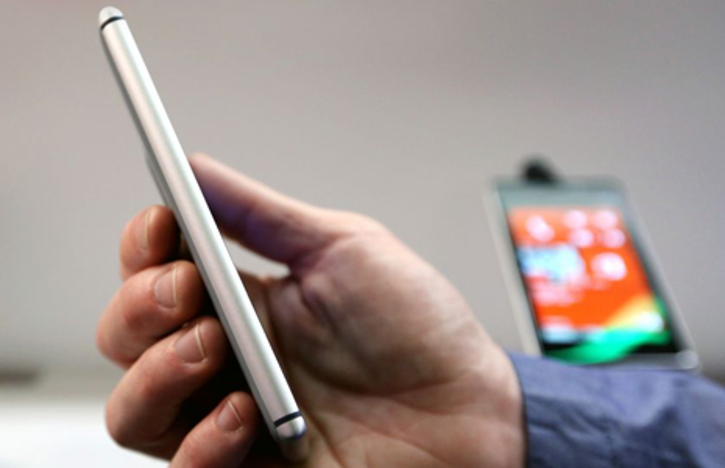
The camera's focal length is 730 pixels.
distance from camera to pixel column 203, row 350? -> About 242 mm
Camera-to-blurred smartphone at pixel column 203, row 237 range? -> About 211 mm
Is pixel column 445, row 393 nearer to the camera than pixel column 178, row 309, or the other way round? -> Pixel column 178, row 309
